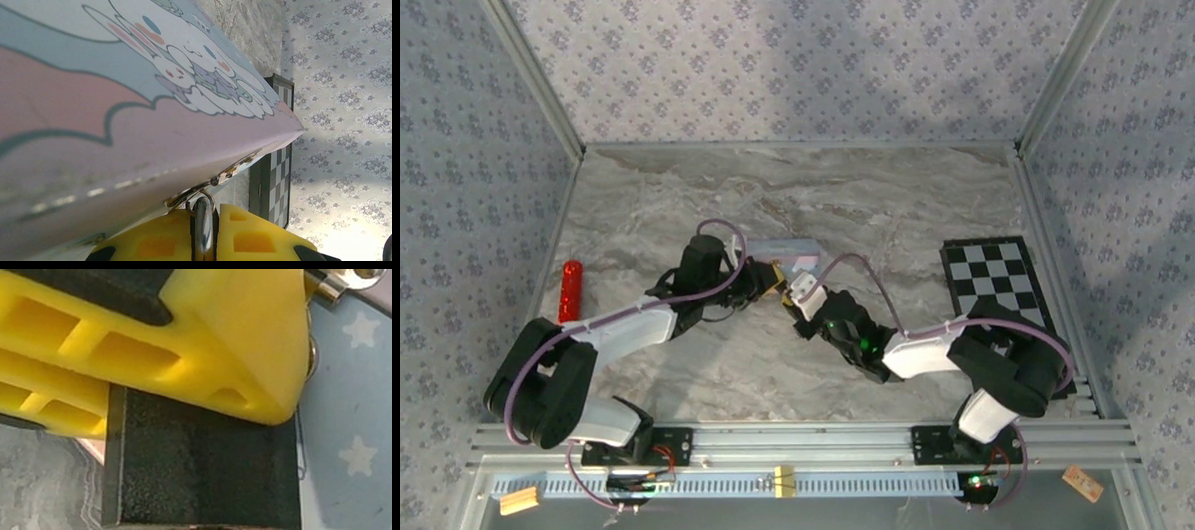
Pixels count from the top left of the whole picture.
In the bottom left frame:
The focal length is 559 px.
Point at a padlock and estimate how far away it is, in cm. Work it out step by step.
Location: (200, 458)
Opposite edges: (104, 456), (299, 465)
Size in the image = √((299 − 104)² + (465 − 456)²) = 195 px
Actual size ≈ 3.2 cm
Depth = focal length × actual size / size in the image = 559 × 3.2 / 195 = 9.2 cm
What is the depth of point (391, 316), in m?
0.103
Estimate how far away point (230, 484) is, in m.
0.086
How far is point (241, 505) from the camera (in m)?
0.086
